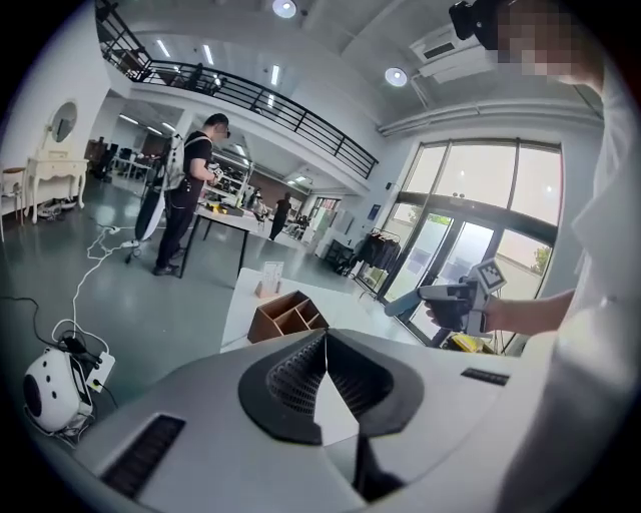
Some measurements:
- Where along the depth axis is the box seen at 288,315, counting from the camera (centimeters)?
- 39.4 centimeters, roughly.
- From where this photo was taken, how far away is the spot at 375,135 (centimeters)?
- Approximately 402.7 centimeters.
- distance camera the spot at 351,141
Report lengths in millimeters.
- About 3778 millimeters.
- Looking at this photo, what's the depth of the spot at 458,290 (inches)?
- It's roughly 9.7 inches from the lens.
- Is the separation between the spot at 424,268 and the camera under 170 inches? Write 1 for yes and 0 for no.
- 1
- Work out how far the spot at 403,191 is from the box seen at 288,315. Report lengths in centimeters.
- Around 434.6 centimeters.
